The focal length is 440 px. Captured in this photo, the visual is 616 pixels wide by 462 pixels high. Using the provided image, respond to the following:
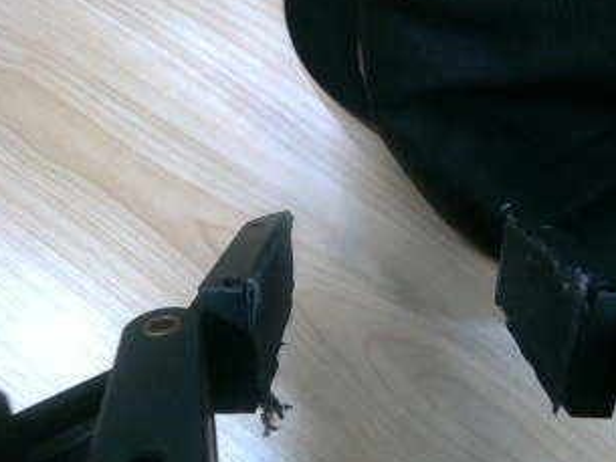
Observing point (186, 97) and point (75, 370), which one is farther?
point (186, 97)

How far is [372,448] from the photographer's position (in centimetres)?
14.7

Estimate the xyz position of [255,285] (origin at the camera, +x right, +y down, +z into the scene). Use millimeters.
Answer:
(-8, 9, 74)

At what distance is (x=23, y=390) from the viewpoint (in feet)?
0.513

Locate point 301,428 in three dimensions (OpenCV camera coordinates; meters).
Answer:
(-0.002, 0.067, 0.150)

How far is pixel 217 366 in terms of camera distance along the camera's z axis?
7.6cm

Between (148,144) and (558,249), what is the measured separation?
0.159 metres

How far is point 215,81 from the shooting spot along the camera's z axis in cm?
19.4

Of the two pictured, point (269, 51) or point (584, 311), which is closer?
point (584, 311)

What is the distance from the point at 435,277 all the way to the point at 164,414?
5.06 inches

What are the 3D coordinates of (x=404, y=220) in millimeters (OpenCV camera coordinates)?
(39, -4, 172)

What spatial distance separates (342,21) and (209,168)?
0.281 feet

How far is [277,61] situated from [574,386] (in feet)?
0.567

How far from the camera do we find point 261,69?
0.195 meters

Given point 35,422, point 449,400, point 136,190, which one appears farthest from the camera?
point 136,190

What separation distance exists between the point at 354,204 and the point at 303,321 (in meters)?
0.050

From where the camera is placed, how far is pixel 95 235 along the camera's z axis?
0.568 feet

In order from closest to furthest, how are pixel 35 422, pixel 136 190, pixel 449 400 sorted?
pixel 35 422, pixel 449 400, pixel 136 190

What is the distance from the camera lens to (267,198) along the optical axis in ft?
0.578

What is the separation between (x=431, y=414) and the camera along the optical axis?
0.150 meters

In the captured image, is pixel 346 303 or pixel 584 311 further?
pixel 346 303

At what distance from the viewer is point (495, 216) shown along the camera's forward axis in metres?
0.140

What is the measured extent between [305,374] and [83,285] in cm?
8.6
